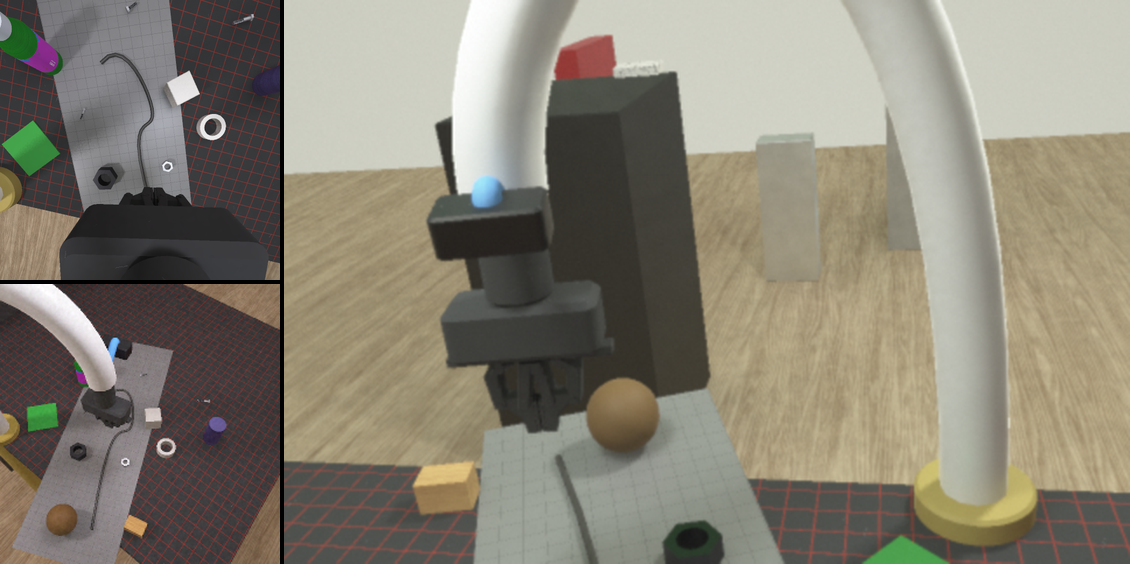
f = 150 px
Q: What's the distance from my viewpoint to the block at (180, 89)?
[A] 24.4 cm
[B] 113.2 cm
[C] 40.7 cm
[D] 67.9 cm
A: A
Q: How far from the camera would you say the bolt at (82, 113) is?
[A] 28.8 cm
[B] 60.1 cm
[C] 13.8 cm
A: A
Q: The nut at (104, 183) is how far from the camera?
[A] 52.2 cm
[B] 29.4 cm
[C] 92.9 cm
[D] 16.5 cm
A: B
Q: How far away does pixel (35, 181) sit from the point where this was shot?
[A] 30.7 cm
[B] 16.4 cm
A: A
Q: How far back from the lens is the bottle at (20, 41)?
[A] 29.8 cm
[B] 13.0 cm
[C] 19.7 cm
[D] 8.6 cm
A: C
